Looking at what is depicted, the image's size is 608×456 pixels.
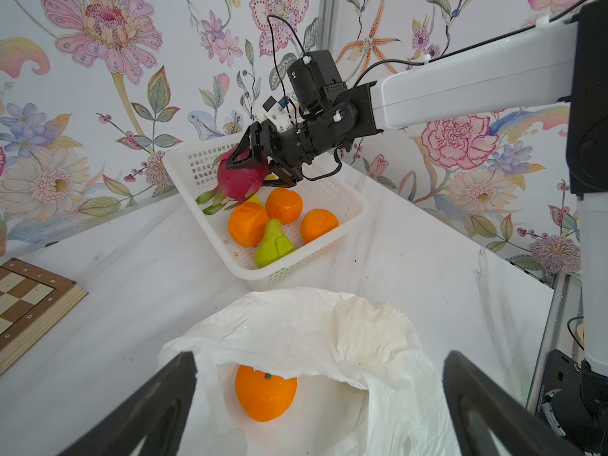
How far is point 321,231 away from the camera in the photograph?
47.2cm

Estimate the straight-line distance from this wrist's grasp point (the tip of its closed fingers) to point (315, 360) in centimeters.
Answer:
19.6

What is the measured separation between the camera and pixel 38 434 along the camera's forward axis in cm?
30.9

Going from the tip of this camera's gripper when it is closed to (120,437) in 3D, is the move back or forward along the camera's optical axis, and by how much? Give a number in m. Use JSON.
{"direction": "back", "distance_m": 0.030}

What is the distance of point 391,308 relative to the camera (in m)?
0.32

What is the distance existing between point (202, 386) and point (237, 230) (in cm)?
27.0

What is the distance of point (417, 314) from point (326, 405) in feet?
0.67

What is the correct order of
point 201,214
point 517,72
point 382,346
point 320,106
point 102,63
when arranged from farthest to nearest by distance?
point 102,63, point 201,214, point 320,106, point 382,346, point 517,72

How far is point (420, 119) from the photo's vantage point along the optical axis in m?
0.28

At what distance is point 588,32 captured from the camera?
5.99 inches

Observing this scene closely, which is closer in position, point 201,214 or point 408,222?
point 201,214

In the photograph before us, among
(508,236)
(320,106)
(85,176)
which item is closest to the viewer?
(320,106)

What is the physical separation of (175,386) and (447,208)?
710 mm

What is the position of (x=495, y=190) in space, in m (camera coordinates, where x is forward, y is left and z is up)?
(0.551, -0.435, 0.080)

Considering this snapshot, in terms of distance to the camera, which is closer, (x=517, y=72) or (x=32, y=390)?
(x=517, y=72)

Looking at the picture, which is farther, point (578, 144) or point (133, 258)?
point (133, 258)

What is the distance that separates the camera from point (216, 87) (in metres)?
0.60

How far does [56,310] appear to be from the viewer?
0.39m

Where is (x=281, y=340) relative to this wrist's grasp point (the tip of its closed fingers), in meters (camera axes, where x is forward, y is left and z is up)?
(0.183, 0.029, -0.063)

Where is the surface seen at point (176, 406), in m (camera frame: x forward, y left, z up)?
(0.088, 0.041, -0.054)

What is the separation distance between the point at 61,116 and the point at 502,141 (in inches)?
32.33

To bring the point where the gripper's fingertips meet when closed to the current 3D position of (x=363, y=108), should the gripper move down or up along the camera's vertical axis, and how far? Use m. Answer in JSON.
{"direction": "up", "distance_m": 0.188}

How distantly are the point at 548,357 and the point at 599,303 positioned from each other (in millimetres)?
235

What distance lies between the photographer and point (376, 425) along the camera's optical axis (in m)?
0.24

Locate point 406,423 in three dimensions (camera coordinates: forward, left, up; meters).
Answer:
(0.242, -0.098, -0.174)

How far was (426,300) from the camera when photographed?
45.1 cm

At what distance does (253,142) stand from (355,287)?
29.0 centimetres
